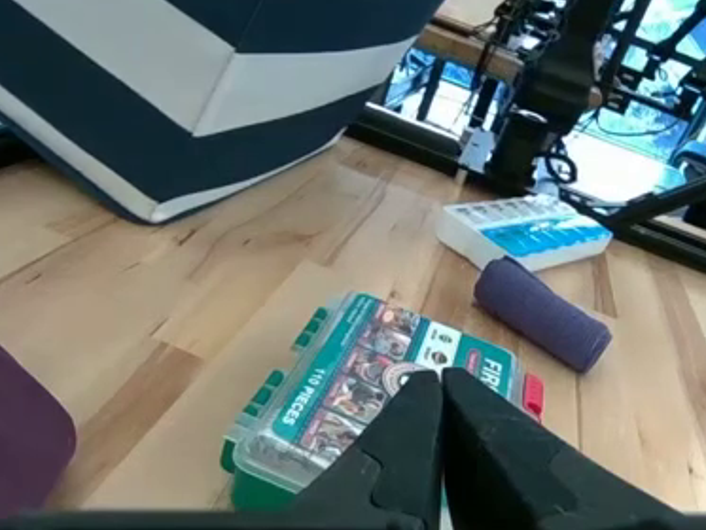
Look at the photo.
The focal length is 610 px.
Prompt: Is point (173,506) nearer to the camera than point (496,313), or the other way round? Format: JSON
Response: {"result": "point (173,506)"}

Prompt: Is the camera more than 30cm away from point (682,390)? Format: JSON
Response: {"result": true}

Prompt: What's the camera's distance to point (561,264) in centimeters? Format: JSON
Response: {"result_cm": 63.0}

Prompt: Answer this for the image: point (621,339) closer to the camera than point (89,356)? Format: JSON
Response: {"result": false}

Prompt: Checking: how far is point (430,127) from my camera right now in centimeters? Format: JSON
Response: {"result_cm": 81.9}

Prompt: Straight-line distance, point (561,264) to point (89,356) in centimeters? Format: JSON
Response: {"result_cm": 46.8}

